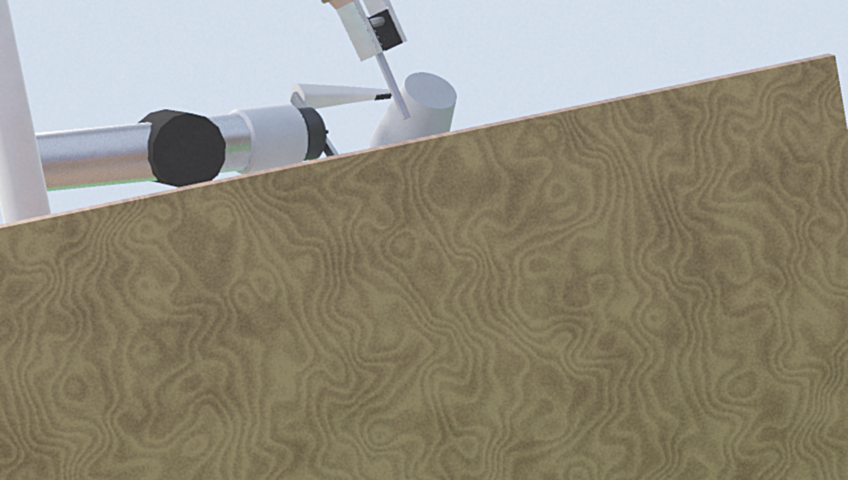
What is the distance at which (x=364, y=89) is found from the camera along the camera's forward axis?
11.209ft

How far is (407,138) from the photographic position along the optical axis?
338.8cm

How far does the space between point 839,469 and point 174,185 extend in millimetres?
878

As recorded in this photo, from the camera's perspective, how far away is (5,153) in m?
2.86

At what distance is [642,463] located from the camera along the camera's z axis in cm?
258.5

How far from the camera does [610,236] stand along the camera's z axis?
8.387 ft

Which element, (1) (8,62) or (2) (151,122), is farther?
(2) (151,122)

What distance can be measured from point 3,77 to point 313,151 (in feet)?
1.77

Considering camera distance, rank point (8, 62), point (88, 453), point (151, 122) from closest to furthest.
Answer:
point (88, 453) → point (8, 62) → point (151, 122)

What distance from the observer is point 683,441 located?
2588mm

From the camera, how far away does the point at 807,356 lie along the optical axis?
259.6 cm

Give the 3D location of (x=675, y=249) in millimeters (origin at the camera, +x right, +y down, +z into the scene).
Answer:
(201, 8, 2566)

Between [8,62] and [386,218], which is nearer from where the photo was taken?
[386,218]

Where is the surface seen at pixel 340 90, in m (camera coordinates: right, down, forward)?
(-0.088, -0.158, 3.399)

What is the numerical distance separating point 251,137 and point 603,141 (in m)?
0.79

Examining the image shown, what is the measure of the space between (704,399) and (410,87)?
87.9 centimetres

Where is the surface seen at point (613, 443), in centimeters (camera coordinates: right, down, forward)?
(15.2, 16.4, 257.9)

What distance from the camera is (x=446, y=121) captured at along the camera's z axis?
338.8 centimetres

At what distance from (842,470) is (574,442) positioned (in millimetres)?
225

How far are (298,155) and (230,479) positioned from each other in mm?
820

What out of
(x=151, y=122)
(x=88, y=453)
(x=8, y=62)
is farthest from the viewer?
(x=151, y=122)

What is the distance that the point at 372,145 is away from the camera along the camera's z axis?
342.4 cm

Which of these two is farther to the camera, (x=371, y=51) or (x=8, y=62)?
(x=8, y=62)
